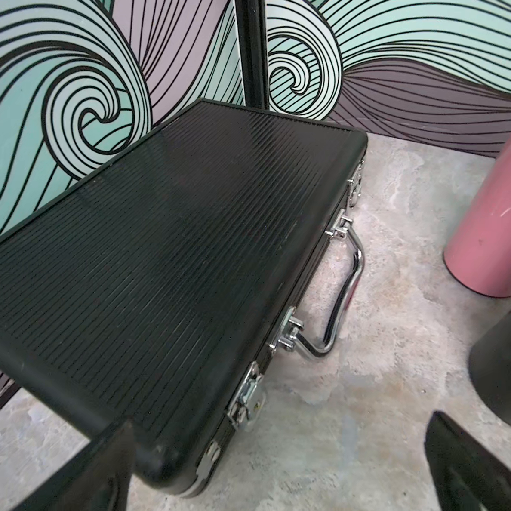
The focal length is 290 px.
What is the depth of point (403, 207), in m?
0.31
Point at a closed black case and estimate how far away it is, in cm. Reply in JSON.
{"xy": [149, 263], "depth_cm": 19.0}
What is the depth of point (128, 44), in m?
0.27
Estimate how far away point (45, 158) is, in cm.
23.1
